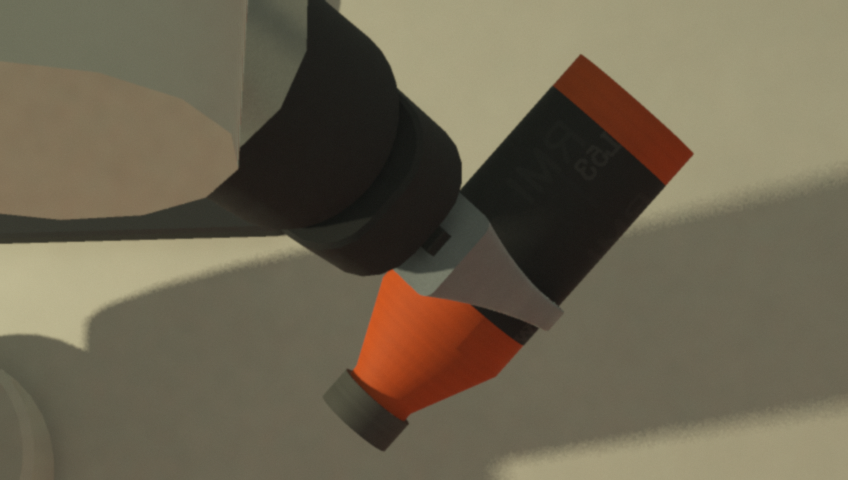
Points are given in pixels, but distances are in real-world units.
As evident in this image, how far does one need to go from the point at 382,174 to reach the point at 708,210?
1.535ft

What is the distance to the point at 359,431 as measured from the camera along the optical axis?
34.88 inches

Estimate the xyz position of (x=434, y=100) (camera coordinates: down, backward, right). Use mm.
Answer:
(-69, -1234, 5)

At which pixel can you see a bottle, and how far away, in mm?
(544, 225), 868 mm

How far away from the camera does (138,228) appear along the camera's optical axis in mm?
1232

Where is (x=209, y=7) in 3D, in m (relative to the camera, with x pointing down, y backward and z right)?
(-0.055, -0.593, -0.051)

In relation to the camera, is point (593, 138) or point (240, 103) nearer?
point (240, 103)

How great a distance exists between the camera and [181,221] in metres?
1.23

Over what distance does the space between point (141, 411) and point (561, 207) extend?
0.40 metres

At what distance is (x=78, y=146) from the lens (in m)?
0.60

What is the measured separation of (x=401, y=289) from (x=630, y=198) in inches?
3.39

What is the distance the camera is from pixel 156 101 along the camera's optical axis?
578 millimetres

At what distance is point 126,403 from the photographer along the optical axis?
1214 millimetres

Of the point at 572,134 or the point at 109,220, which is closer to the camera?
the point at 572,134

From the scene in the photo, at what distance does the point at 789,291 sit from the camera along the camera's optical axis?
45.68 inches

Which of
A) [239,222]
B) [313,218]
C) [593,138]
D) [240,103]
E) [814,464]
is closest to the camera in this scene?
[240,103]

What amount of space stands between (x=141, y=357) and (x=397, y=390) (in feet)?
1.18

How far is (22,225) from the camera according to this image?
49.06 inches
